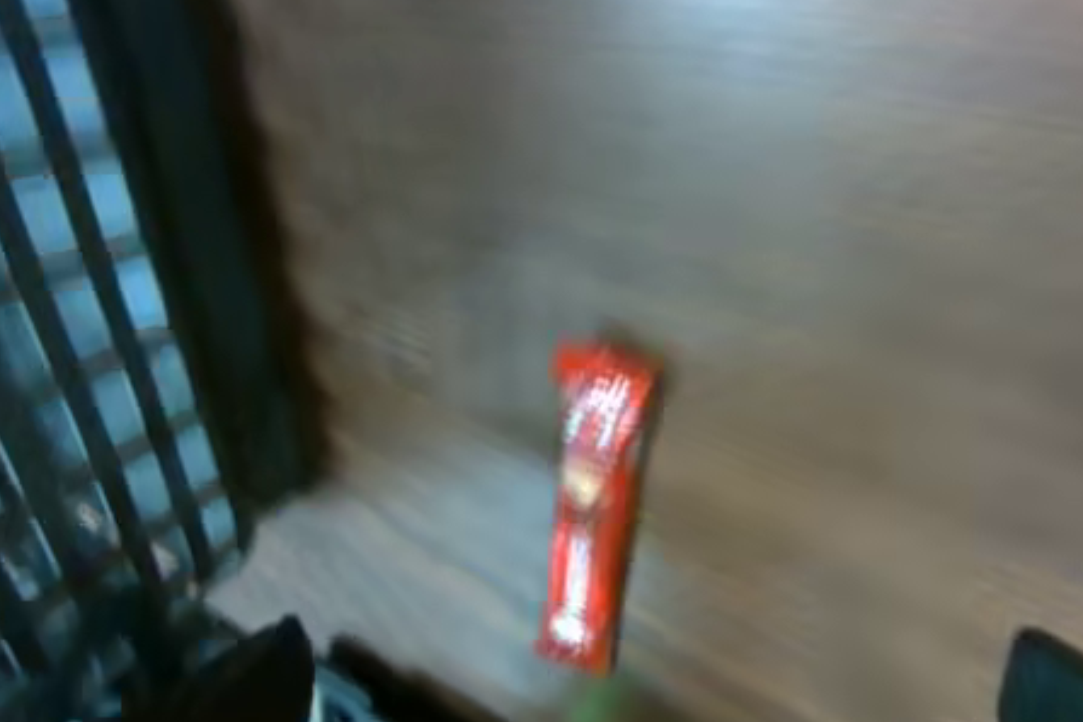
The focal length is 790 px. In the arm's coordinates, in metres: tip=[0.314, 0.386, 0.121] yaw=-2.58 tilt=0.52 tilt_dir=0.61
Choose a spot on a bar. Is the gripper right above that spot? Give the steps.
Bar: at (592, 505)
Where the gripper would land: (916, 318)
Offset right in the image ≈ -0.095 m
Offset up in the image ≈ -0.085 m
Image right, in the arm's axes = (cos(yaw), sin(yaw)) = (cos(-2.58), sin(-2.58)) = (-0.846, -0.533)
Image up, in the arm's axes = (-sin(yaw), cos(yaw)) = (0.533, -0.846)
Move = offset right × image right + offset up × image up = -0.095 × (-0.846, -0.533) + (-0.085) × (0.533, -0.846) = (0.035, 0.123) m
Target = tip + move = (0.314, 0.386) + (0.035, 0.123) = (0.349, 0.509) m
Length of the move = √(0.035² + 0.123²) = 0.128 m
Lined up (within 0.02 m)? 0.128 ≥ 0.02, so no
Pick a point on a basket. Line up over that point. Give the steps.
Basket: at (35, 306)
Where the gripper would land: (916, 318)
Offset right in the image ≈ -0.260 m
Offset up in the image ≈ -0.019 m
Image right, in the arm's axes = (cos(yaw), sin(yaw)) = (cos(-2.58), sin(-2.58)) = (-0.846, -0.533)
Image up, in the arm's axes = (-sin(yaw), cos(yaw)) = (0.533, -0.846)
Move = offset right × image right + offset up × image up = -0.260 × (-0.846, -0.533) + (-0.019) × (0.533, -0.846) = (0.210, 0.155) m
Target = tip + move = (0.314, 0.386) + (0.210, 0.155) = (0.524, 0.541) m
Length of the move = √(0.210² + 0.155²) = 0.261 m
Lined up to begin with (within 0.02 m)? 0.261 ≥ 0.02, so no
